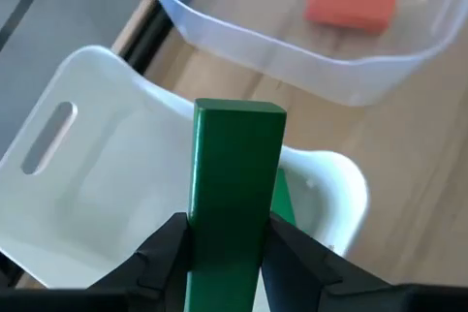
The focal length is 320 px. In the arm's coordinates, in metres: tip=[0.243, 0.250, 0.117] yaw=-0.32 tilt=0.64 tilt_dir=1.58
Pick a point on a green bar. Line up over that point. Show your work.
Green bar: at (234, 206)
Where the gripper would land: (224, 229)
Offset right in the picture ≈ 0.006 m
Offset up in the picture ≈ 0.005 m
Picture right, in the arm's axes = (cos(yaw), sin(yaw)) = (cos(-0.32), sin(-0.32)) = (0.949, -0.315)
Picture up, in the arm's axes = (-sin(yaw), cos(yaw)) = (0.315, 0.949)
Move = offset right × picture right + offset up × picture up = 0.006 × (0.949, -0.315) + 0.005 × (0.315, 0.949) = (0.007, 0.003) m
New position = tip + move = (0.243, 0.250) + (0.007, 0.003) = (0.250, 0.253) m
Distance to move = √(0.007² + 0.003²) = 0.008 m
Lined up before moving (within 0.02 m)? 0.008 < 0.02, so yes
